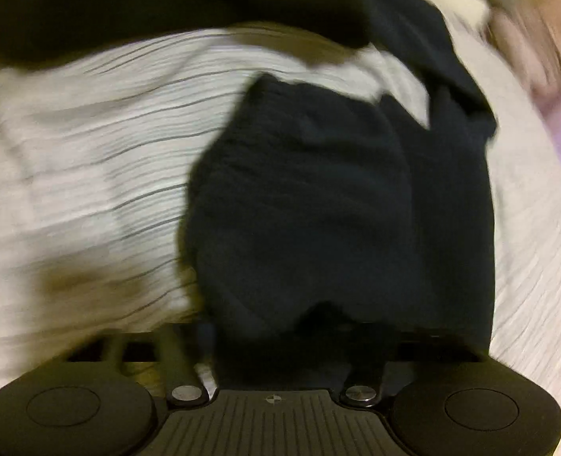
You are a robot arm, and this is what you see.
* **the point at <103, 367> or the point at <158, 341> in front:** the point at <103, 367>
* **the point at <103, 379> or the point at <319, 50> in front:** the point at <103, 379>
* **camera-to-point at <284, 442> distance:** 4.3 centimetres
* **depth of the point at <401, 447>:** 4.0 centimetres
* **distance from camera to the point at <160, 443>:** 4.0 centimetres
* **est. distance the point at <103, 379> to the point at <284, 442>:** 4.4 centimetres
* **the point at <160, 443> distance from the point at <158, 341>:** 4.2 centimetres
